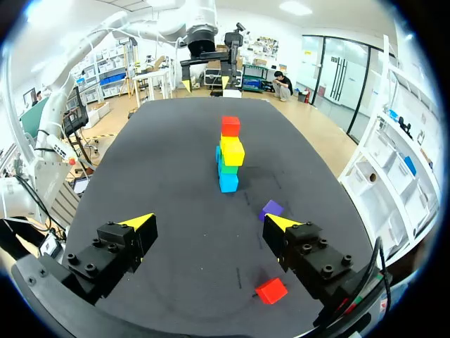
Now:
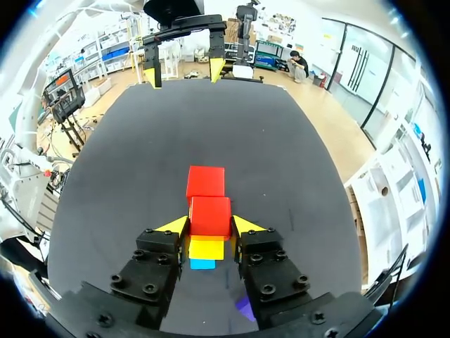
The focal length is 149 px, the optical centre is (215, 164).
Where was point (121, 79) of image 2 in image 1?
[117, 105]
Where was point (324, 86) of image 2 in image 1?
[309, 102]
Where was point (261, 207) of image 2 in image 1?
[259, 161]
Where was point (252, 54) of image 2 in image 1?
[240, 78]
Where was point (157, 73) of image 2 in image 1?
[190, 83]
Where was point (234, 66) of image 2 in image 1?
[224, 90]
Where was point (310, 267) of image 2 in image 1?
[304, 196]
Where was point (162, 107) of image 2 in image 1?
[180, 114]
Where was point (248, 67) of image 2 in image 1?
[237, 91]
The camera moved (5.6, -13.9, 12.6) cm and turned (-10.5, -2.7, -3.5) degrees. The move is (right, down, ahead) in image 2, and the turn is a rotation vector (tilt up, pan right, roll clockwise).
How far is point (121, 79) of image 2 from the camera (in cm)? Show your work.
Match in image 1: (117, 105)
Lens distortion: too large to triangulate
Estimated depth: about 249.9 cm
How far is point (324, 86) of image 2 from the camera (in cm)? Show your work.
Match in image 1: (309, 102)
Lens distortion: too large to triangulate
Estimated depth: about 307.0 cm
